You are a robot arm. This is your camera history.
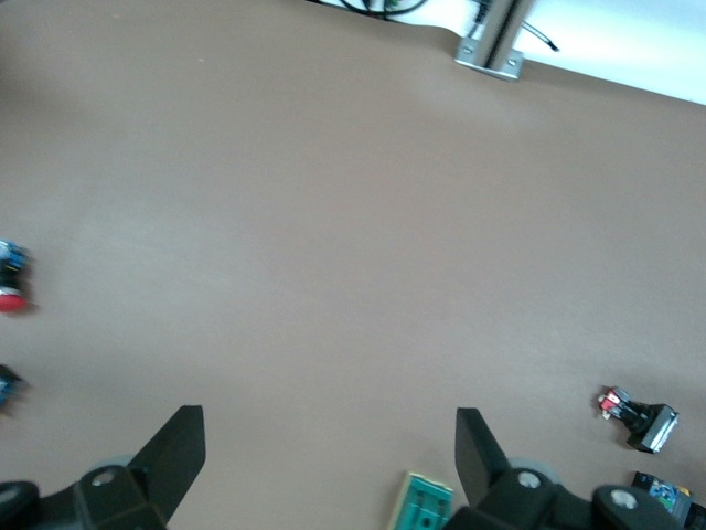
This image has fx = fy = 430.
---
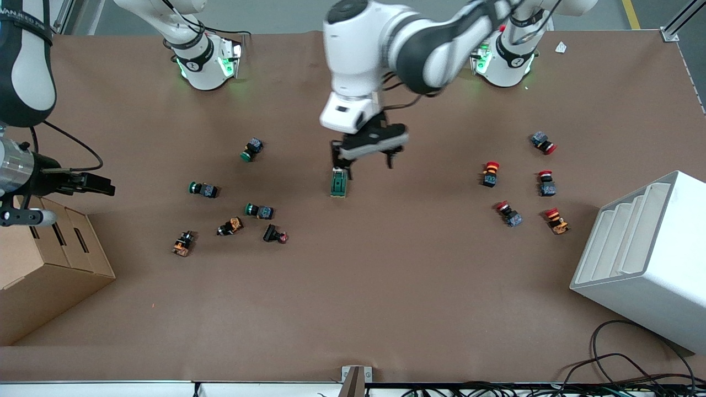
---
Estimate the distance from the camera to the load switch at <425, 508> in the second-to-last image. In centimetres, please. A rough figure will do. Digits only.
40
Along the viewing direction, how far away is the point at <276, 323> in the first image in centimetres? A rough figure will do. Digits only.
48
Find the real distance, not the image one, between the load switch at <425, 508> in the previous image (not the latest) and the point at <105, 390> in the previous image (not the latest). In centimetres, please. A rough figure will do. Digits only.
36
